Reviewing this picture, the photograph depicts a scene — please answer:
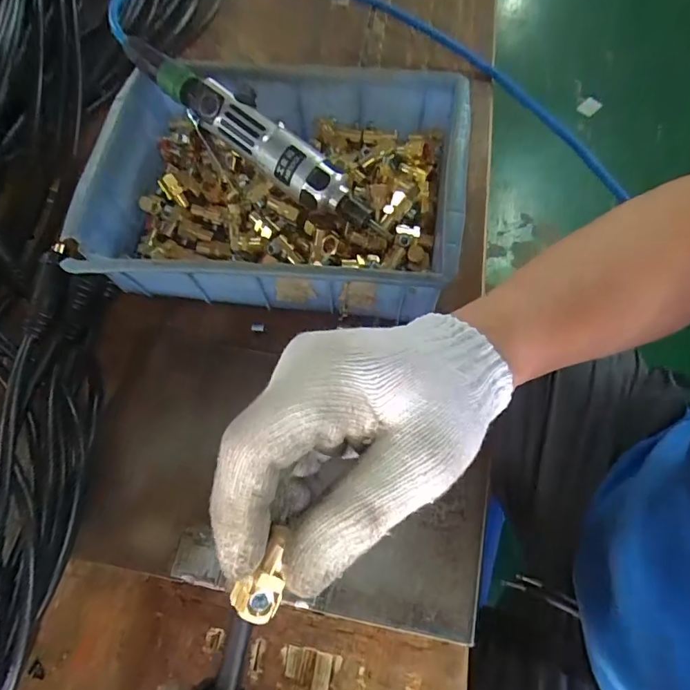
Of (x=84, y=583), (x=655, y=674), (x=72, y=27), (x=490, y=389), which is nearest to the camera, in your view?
(x=490, y=389)

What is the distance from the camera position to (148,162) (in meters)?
0.448

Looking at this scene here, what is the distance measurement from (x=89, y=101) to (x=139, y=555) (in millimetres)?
466

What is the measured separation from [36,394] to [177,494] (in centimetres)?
13.6

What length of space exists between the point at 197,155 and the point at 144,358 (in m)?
0.210

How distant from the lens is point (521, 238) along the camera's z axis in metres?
1.334

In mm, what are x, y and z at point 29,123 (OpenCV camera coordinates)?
(-325, -227, 496)

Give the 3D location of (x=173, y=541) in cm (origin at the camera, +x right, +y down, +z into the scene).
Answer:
(-12.1, 13.9, 33.3)

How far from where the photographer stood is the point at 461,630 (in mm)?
304

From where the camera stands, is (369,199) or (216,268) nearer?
(216,268)

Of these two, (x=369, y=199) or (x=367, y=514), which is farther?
(x=369, y=199)

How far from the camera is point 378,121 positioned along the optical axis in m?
0.471

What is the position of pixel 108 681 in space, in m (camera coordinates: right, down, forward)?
(-0.160, 0.228, 0.314)

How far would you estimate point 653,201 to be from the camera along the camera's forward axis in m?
0.322

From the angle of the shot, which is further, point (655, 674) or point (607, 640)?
point (607, 640)

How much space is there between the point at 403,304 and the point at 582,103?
1.430 m

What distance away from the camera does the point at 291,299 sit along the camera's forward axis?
40.1 centimetres

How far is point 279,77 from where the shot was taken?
1.450ft

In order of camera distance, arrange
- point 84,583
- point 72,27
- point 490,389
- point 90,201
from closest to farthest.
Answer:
point 490,389, point 84,583, point 90,201, point 72,27

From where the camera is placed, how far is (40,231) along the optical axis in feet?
1.568

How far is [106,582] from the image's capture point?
1.109 ft

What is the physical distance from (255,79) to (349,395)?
38.6cm
